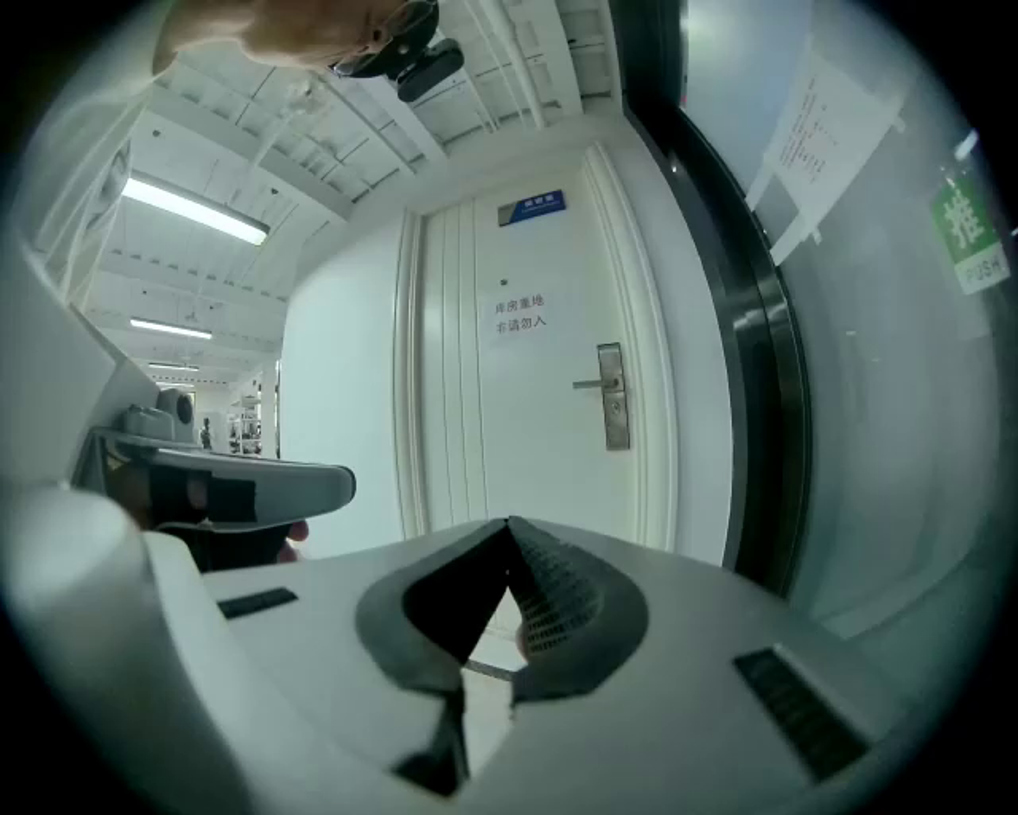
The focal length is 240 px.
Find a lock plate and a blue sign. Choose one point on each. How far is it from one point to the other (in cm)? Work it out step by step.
Lock plate: at (610, 397), depth ~ 70.8 cm
Blue sign: at (528, 206), depth ~ 83.9 cm
Offset across the image ~ 84.4 cm
Depth offset = 83.9 - 70.8 = 13.1 cm
Straight-line distance = sqrt(offset across the image**2 + depth offset**2) = sqrt(84.4**2 + 13.1**2) = 85.4 cm
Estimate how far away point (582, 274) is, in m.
0.757
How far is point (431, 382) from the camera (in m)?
0.948
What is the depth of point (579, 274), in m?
0.761
